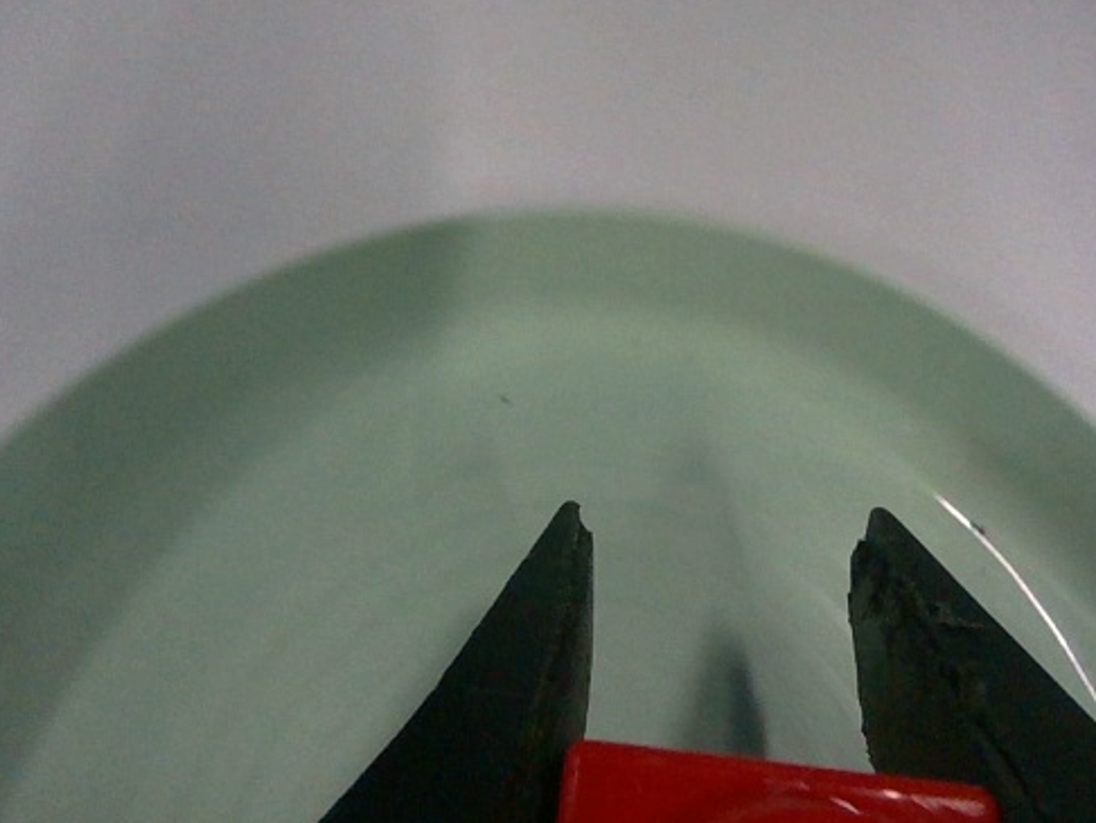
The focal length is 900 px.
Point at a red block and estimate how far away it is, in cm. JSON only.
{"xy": [774, 812], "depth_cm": 6.4}
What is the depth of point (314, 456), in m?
0.128
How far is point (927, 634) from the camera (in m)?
0.079
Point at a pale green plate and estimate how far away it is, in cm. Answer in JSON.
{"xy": [242, 512], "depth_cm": 12.3}
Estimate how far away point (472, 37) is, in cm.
19.0
